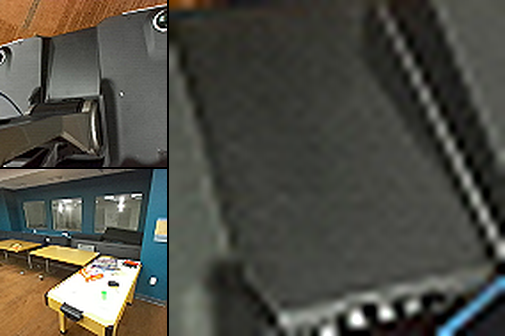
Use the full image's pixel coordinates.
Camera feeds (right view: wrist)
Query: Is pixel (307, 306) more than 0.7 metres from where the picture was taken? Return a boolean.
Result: False
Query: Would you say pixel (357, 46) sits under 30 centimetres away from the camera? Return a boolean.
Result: False
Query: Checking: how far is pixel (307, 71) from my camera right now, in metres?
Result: 0.539 metres
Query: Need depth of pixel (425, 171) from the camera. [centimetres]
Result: 53.9 centimetres
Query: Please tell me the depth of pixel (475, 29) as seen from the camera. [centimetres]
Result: 55.2 centimetres
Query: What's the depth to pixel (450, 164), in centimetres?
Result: 54.8 centimetres
